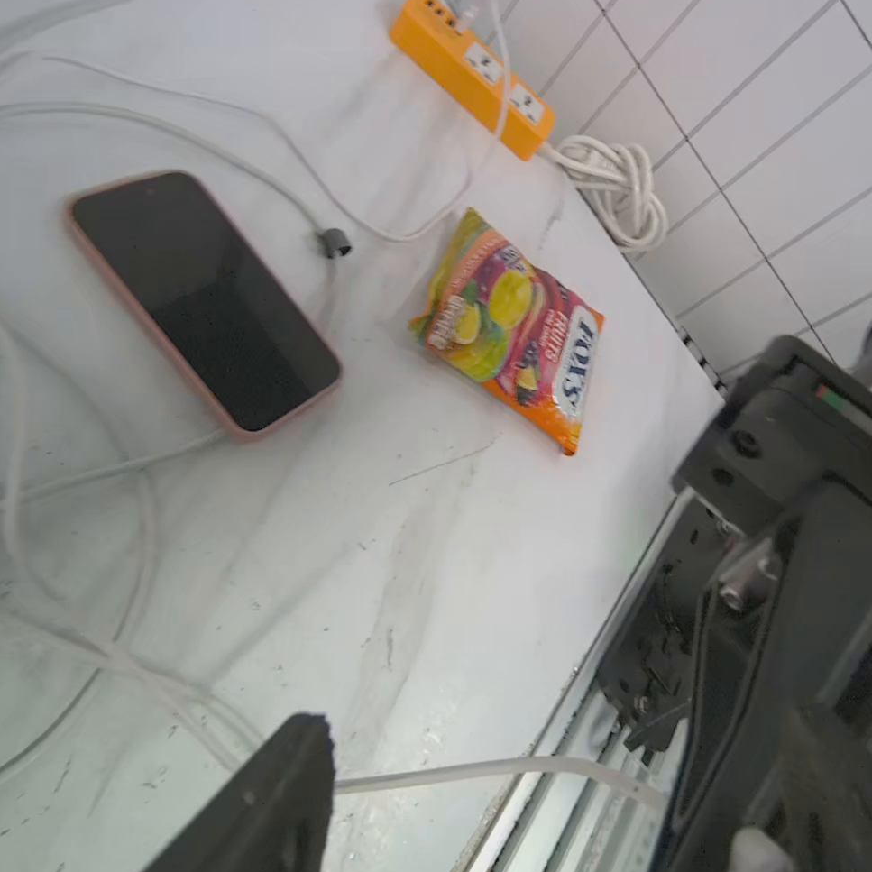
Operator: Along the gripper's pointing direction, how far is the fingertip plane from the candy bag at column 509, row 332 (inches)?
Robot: Something like 13.6 inches.
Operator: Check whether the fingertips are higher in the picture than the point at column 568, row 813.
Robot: Yes.
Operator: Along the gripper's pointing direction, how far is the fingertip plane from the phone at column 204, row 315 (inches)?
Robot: Something like 9.7 inches.
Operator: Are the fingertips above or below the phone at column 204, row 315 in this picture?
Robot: In the picture, the fingertips are below the phone at column 204, row 315.
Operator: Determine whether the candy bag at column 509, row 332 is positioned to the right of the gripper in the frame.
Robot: no
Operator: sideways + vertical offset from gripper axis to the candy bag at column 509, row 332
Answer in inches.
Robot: It's 0.5 inches to the left and 3.1 inches down in the gripper's frame.
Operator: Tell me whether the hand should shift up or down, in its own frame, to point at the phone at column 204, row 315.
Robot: In gripper coordinates, pointing straight at the phone at column 204, row 315 requires the gripper to move down.
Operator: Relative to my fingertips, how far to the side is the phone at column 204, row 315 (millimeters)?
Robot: Around 174 millimeters to the left.
